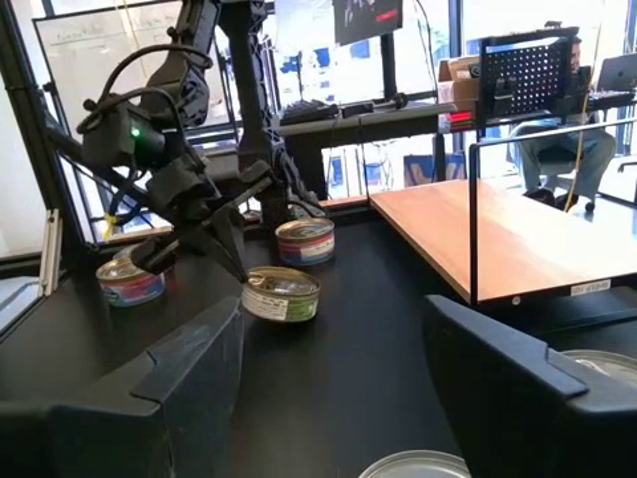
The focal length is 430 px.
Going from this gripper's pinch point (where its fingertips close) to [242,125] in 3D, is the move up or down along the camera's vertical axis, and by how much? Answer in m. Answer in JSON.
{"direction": "up", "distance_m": 0.204}

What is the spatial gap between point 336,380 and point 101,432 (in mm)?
344

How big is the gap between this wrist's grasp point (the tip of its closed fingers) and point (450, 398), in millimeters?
33

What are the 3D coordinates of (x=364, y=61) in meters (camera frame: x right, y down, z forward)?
(0.282, -1.104, 2.693)

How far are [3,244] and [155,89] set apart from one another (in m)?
3.098

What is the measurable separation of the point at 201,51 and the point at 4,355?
43.7cm

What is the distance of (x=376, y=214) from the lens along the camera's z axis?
2.529ft

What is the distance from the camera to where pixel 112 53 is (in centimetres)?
166.9

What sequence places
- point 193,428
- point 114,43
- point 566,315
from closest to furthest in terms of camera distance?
point 193,428 < point 566,315 < point 114,43

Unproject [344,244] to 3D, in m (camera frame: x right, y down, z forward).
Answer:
(0.040, 0.009, 0.678)

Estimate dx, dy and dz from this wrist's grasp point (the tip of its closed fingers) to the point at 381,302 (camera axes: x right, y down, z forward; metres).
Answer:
(0.065, 0.052, 0.378)

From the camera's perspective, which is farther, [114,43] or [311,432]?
[114,43]

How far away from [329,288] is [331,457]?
0.259 meters

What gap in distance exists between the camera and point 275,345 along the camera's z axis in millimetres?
430

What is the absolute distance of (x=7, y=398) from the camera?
0.392m

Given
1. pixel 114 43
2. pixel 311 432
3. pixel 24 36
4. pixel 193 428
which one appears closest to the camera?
pixel 193 428

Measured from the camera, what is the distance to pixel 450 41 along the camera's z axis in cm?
282.9

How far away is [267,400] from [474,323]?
0.301m

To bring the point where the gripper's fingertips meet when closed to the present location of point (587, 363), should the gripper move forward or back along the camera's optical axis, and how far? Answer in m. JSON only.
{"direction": "forward", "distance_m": 0.244}

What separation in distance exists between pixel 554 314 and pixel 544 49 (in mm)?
1539

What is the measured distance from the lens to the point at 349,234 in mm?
724

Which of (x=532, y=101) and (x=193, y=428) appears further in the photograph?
(x=532, y=101)

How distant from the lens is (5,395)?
400 millimetres

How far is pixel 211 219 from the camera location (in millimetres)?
461

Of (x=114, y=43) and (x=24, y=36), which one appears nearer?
(x=24, y=36)

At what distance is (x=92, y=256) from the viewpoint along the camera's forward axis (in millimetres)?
714

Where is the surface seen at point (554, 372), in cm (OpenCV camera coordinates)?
(3.6, 2.1, 6.7)
